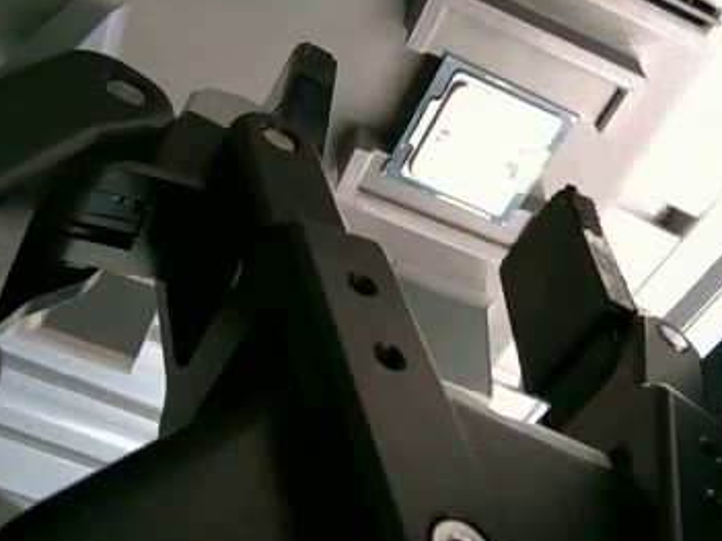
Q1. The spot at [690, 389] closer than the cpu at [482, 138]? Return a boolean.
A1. true

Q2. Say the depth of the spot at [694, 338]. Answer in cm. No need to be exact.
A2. 26 centimetres

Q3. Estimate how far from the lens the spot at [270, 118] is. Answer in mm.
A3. 119 millimetres

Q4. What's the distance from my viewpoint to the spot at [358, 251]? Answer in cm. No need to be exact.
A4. 10 centimetres

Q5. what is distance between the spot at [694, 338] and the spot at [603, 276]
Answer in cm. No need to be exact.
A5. 14 centimetres

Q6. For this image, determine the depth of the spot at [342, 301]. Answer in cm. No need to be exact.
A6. 9 centimetres

